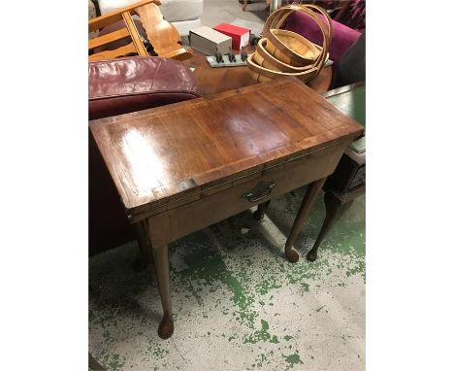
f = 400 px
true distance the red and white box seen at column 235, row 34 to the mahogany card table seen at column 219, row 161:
3.9 feet.
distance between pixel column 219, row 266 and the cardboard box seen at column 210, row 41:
3.6 feet.
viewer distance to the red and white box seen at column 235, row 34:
6.9 feet.
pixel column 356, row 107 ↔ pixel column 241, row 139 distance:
2.0 feet.
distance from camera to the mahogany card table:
3.8 feet.
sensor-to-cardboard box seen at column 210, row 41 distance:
6.6 feet.
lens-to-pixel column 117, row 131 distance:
4.0 feet.
